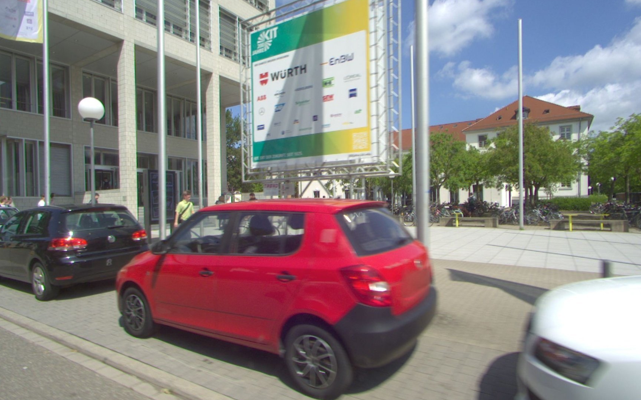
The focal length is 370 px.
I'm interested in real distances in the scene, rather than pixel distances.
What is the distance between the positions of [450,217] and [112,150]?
21.5 meters

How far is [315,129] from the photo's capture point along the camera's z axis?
24.4 ft

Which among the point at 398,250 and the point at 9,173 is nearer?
the point at 398,250

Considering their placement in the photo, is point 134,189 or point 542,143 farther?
point 542,143

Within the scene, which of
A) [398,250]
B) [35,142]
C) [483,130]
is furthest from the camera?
[483,130]

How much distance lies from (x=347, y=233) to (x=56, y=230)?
5.09m

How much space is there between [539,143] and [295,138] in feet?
62.9

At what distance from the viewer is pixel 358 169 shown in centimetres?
741

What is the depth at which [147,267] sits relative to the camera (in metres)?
3.93

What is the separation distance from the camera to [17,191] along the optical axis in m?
19.6

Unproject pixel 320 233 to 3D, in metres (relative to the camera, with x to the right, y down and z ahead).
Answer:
(0.00, 0.26, 2.88)

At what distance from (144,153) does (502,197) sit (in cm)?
3788

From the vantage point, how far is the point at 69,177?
804 inches

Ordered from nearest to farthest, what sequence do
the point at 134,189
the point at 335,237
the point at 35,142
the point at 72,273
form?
1. the point at 335,237
2. the point at 72,273
3. the point at 134,189
4. the point at 35,142

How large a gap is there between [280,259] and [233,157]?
70.9 metres

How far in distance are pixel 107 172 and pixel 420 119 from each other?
2374 centimetres

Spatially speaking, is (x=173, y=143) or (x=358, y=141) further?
(x=173, y=143)

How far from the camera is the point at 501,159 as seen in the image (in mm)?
22009

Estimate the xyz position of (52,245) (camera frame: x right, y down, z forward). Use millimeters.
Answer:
(-4131, 673, 5566)

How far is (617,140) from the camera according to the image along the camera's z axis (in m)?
20.4

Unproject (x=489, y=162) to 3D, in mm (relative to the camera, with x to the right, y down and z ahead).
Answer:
(10664, -2288, 23184)

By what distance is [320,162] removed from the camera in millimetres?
7395

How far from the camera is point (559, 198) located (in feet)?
134
